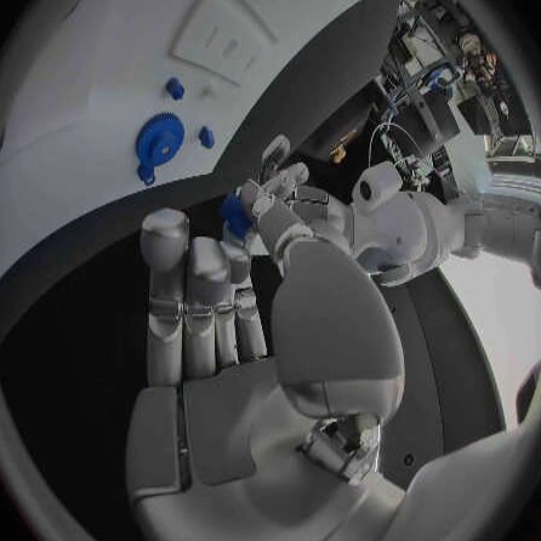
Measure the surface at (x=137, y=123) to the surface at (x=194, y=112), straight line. about 7.1 cm
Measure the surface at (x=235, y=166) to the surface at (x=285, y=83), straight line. about 21.1 cm
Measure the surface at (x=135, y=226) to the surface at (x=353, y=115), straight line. about 140.8 cm
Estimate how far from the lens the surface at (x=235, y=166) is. about 38.2 cm
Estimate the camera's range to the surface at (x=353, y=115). about 92.8 cm
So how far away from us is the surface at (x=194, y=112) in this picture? about 15.0 cm
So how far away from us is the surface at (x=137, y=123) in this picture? about 10.3 cm
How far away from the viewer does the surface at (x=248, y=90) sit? about 17.5 cm
